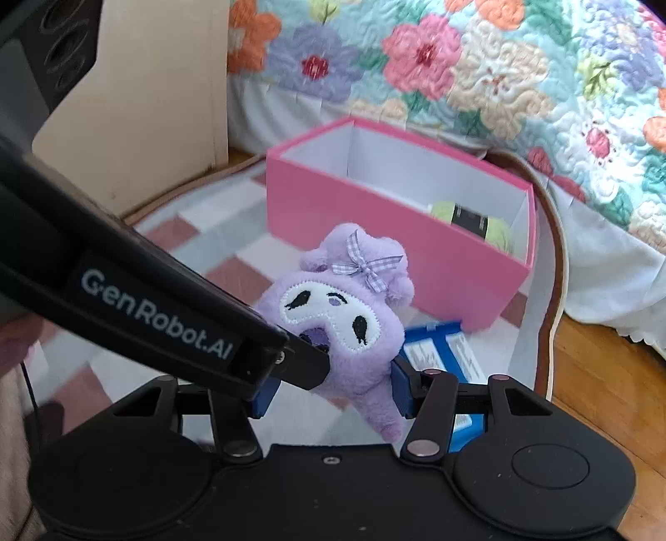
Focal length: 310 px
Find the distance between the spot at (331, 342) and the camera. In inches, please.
The spot at (331, 342) is at a depth of 4.9 in.
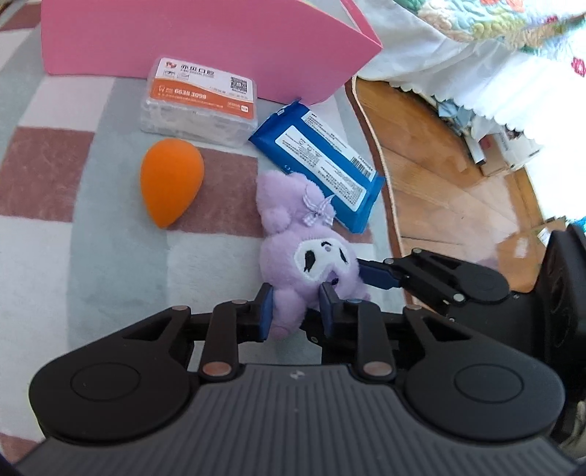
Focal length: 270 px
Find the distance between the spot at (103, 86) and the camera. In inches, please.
The spot at (103, 86) is at a depth of 6.2 in.
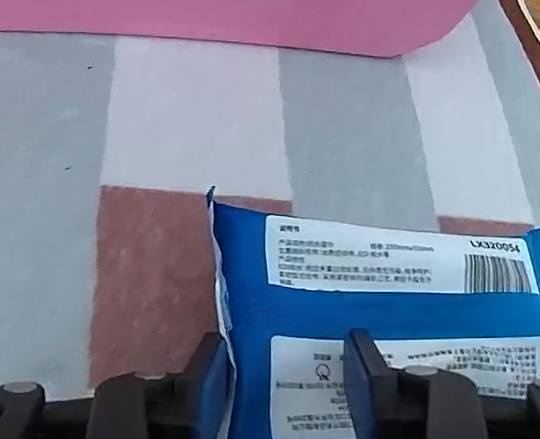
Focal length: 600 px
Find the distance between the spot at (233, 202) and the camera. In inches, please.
The spot at (233, 202) is at a depth of 8.3 in.
